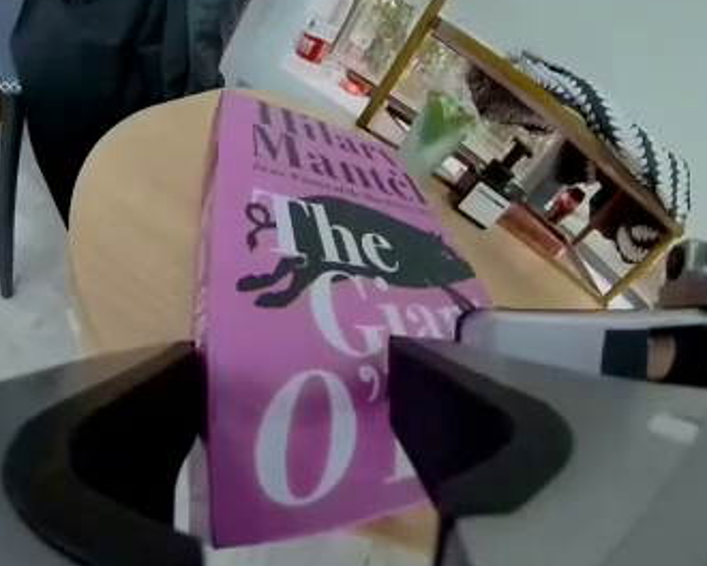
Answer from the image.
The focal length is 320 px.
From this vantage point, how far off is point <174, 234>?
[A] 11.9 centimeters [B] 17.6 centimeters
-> B
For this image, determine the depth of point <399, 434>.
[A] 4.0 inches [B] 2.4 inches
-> A
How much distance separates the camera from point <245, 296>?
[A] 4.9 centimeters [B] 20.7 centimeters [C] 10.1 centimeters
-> C
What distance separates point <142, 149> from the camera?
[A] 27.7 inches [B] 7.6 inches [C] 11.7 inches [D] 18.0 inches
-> B
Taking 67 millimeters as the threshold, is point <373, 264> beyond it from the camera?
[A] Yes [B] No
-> A
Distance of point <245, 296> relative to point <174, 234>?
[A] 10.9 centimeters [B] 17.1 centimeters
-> A
